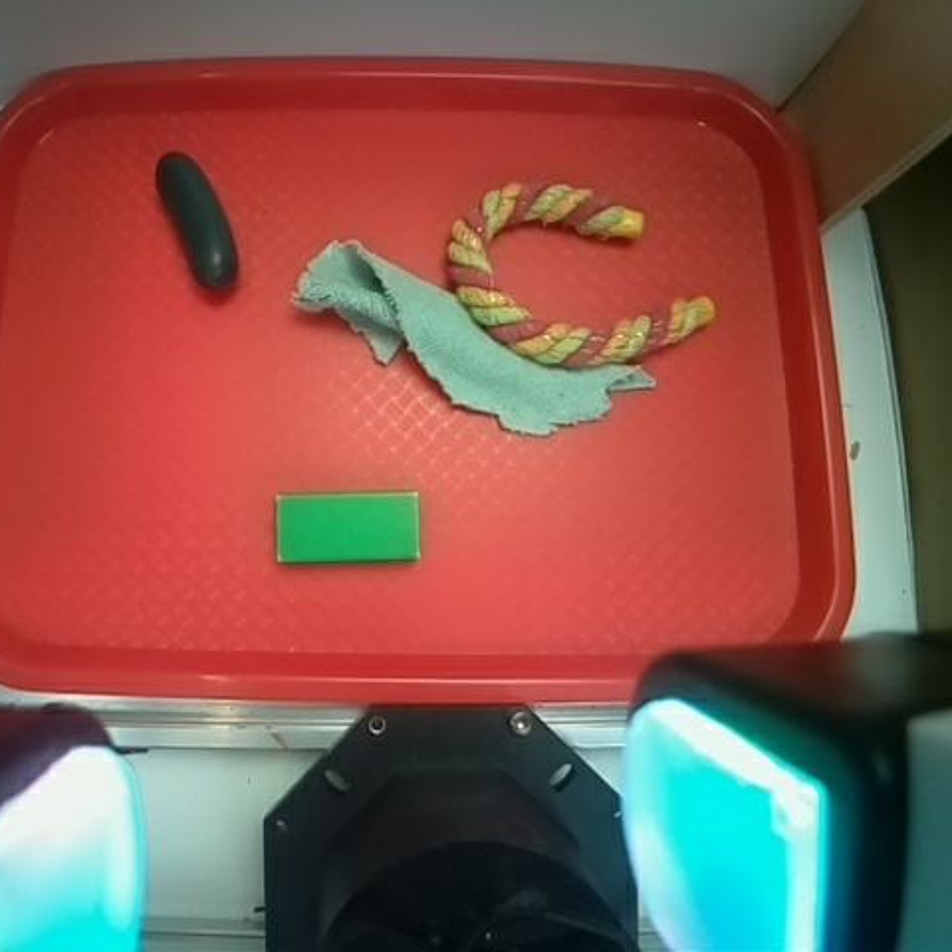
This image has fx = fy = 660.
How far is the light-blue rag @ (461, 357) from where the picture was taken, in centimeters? 28.3 centimeters
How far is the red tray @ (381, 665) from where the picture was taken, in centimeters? 27.2 centimeters
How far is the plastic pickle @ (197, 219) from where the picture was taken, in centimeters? 28.6 centimeters
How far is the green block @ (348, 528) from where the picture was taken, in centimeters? 27.3 centimeters
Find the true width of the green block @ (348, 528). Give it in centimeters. 2.9 centimeters
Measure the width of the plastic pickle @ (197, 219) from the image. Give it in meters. 0.022 meters
